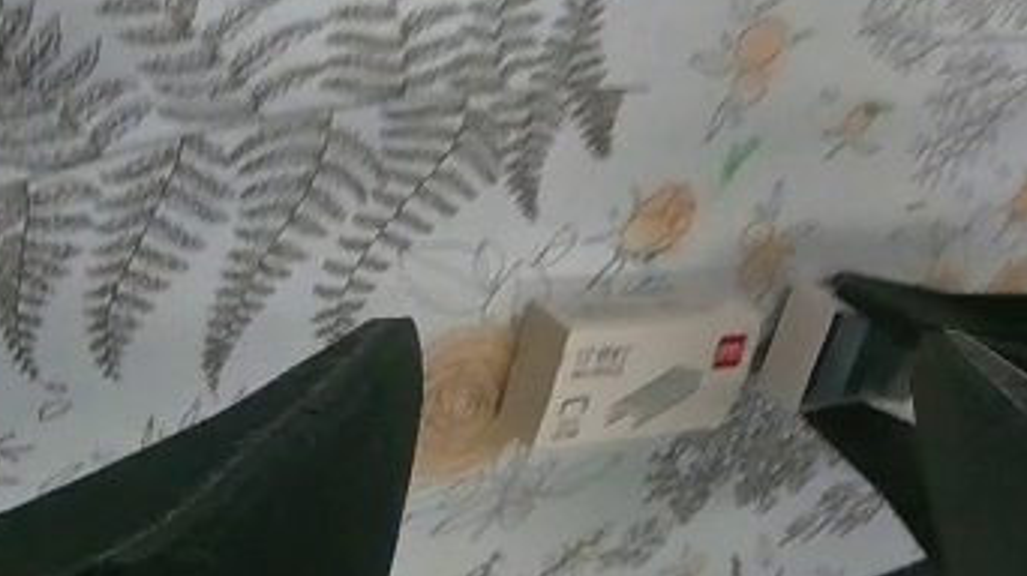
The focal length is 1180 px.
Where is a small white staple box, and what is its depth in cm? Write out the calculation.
Location: (656, 364)
Opposite edges: (511, 378), (751, 361)
Size in the image = √((751 − 511)² + (378 − 361)²) = 241 px
Actual size ≈ 5.6 cm
Depth = focal length × actual size ÷ size in the image = 1180 × 5.6 ÷ 241 = 27.4 cm
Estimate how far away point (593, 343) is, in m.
0.241
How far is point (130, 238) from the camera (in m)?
0.188
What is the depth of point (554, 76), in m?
0.221
